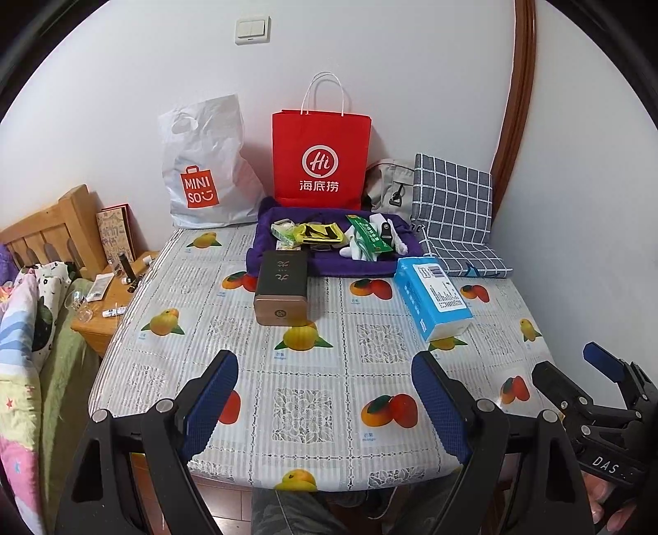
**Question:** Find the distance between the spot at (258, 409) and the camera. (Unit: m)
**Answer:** approximately 0.301 metres

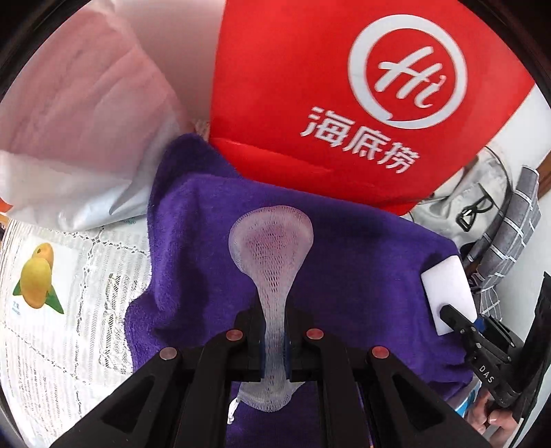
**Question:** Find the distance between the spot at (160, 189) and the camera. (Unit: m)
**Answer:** approximately 0.138 metres

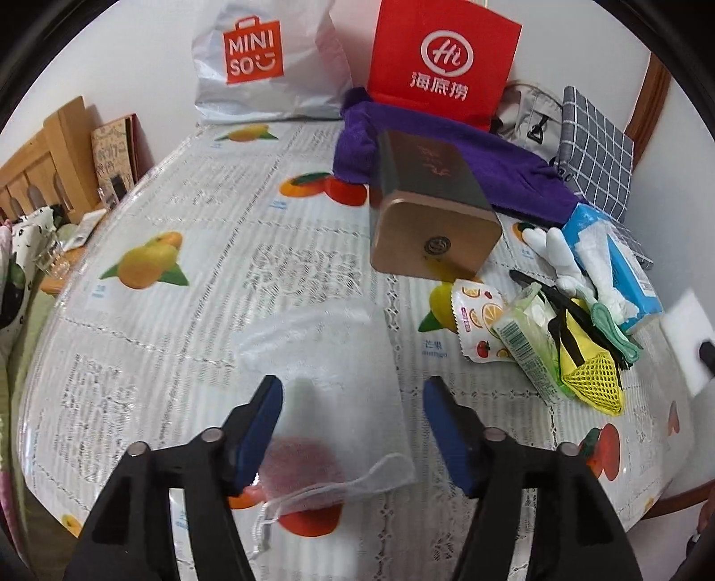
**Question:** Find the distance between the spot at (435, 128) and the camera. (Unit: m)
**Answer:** approximately 0.355 metres

